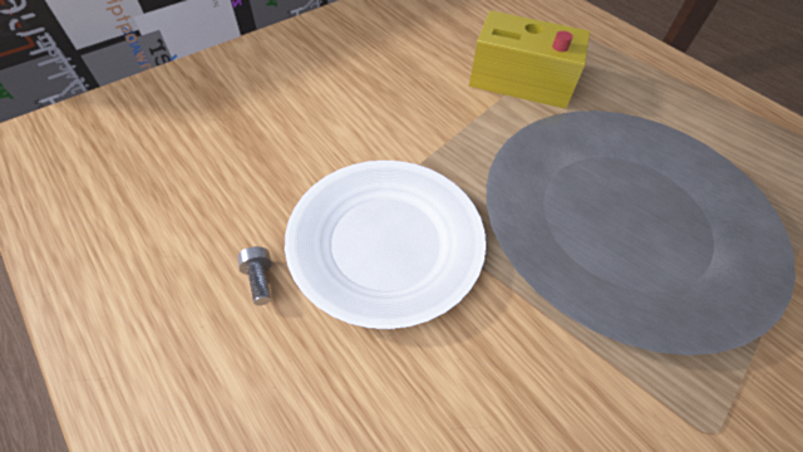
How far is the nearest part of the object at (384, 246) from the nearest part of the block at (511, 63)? roughly 5.4 inches
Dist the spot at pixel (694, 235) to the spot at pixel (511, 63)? roughly 8.5 inches
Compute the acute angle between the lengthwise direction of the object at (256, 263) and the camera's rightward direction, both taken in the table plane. roughly 70 degrees
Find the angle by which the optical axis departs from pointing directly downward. roughly 35 degrees
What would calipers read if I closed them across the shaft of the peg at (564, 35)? roughly 0.6 inches
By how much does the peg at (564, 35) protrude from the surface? roughly 0.5 inches
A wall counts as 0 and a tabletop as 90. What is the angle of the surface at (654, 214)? roughly 90 degrees
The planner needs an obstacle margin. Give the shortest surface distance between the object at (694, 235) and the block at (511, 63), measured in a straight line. roughly 0.8 inches
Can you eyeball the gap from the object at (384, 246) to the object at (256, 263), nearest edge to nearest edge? roughly 0.5 inches
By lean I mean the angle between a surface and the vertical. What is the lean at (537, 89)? roughly 0 degrees
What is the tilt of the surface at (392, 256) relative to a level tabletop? roughly 0 degrees
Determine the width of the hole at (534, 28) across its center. roughly 0.7 inches
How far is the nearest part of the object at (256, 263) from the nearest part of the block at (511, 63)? roughly 10.5 inches
